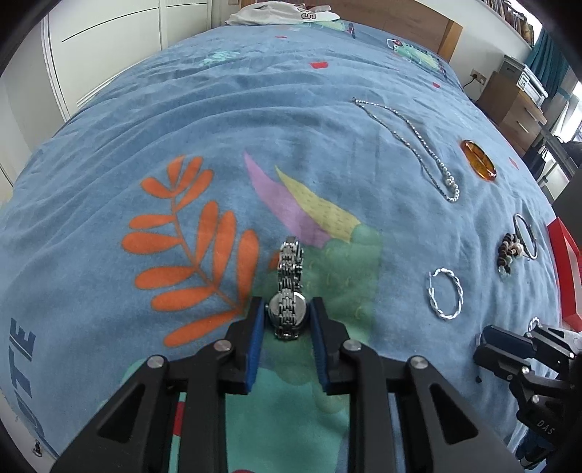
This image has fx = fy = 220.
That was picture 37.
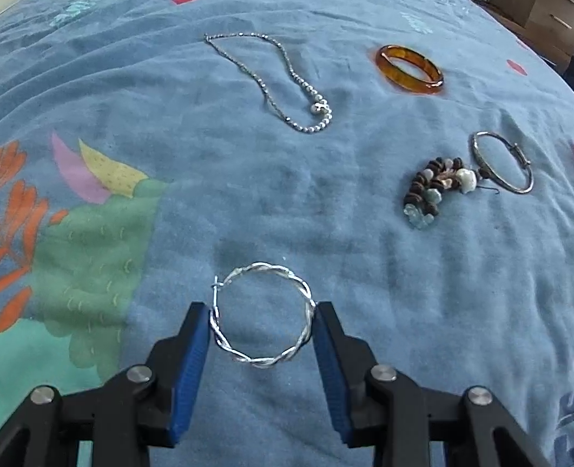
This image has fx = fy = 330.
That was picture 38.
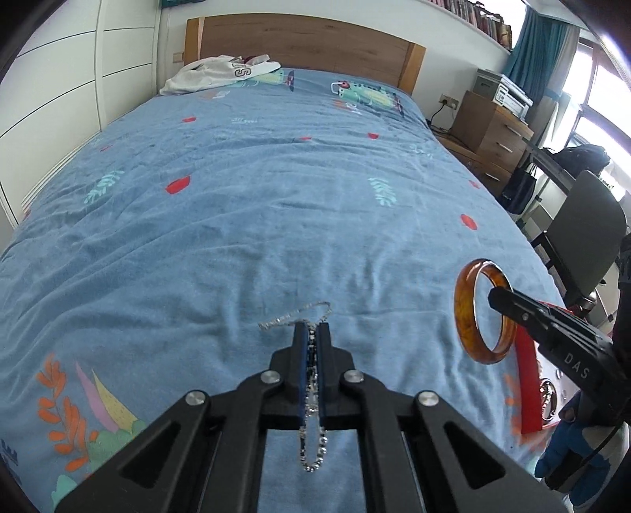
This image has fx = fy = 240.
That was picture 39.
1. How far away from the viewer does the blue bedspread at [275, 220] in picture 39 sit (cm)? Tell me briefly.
Close to 30.2cm.
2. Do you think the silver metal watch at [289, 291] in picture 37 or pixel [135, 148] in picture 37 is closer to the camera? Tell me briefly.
The silver metal watch at [289, 291] in picture 37, I think.
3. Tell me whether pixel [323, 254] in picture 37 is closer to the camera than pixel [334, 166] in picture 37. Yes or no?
Yes
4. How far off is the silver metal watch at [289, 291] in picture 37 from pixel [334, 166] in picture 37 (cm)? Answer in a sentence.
It's about 10.1cm.
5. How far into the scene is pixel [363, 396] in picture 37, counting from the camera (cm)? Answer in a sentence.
I'd estimate 5.2cm.
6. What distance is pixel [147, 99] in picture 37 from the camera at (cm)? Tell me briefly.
20.5cm or so.
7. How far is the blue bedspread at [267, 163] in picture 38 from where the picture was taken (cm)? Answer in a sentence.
That's 20.3cm.
